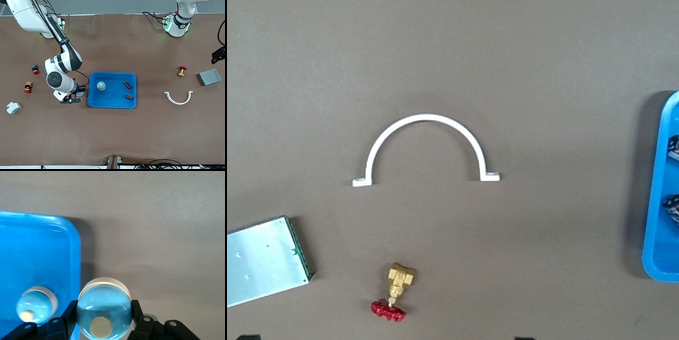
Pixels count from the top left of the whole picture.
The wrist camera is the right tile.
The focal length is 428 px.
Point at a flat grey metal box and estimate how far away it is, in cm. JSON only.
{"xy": [255, 261], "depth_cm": 58.8}
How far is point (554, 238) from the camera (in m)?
0.612
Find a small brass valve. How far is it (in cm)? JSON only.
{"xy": [394, 293], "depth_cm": 60.6}
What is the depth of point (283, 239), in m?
0.582
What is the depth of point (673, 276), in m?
0.587
